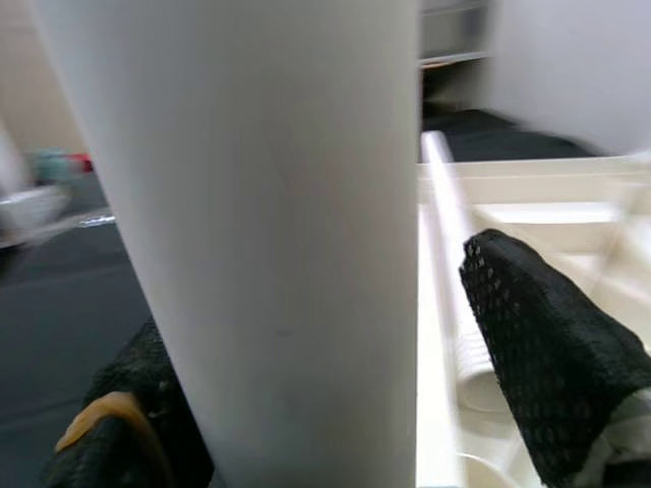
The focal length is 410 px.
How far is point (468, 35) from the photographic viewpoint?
844 millimetres

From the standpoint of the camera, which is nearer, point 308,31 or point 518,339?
point 308,31

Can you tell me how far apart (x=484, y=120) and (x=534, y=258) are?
0.809m

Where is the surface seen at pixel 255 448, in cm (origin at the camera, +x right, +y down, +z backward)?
(-1.0, 3.2, -6.1)

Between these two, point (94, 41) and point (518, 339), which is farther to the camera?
point (518, 339)

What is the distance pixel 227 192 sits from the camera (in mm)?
49

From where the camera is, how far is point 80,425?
5.5cm

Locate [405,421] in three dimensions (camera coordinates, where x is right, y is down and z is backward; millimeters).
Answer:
(13, 31, -68)

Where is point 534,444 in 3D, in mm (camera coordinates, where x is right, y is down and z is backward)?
(34, 34, -67)

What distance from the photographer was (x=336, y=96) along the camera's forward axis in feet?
0.155

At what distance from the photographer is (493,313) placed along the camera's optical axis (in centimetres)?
8.0

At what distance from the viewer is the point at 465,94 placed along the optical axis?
2.856ft

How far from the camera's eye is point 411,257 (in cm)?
6.1

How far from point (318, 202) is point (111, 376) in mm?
40

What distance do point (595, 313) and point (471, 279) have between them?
29 millimetres

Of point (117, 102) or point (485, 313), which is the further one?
point (485, 313)

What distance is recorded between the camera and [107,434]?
54mm

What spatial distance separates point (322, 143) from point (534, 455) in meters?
0.061

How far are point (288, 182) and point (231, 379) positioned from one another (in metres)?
0.028

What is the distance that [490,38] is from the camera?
2.558ft
